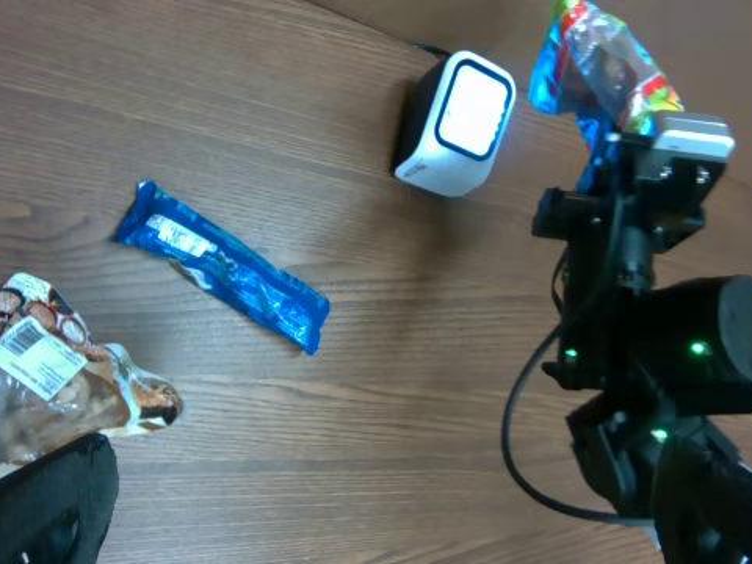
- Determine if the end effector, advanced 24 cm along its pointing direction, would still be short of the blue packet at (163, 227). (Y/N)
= Y.
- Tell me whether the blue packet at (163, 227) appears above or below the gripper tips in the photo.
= Above.
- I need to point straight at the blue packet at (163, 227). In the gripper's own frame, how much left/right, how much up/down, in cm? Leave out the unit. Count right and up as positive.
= -16.8, -6.5
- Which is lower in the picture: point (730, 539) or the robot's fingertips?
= Point (730, 539).
